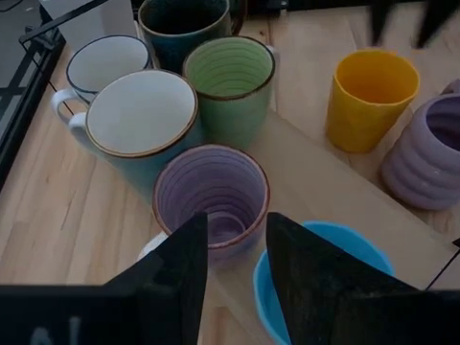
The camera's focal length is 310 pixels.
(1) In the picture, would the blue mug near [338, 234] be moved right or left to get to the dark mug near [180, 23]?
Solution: left
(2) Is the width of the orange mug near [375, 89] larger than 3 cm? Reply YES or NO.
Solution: YES.
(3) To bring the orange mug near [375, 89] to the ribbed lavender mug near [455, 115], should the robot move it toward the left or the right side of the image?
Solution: right
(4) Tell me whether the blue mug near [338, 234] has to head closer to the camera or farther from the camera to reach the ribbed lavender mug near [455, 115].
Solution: farther
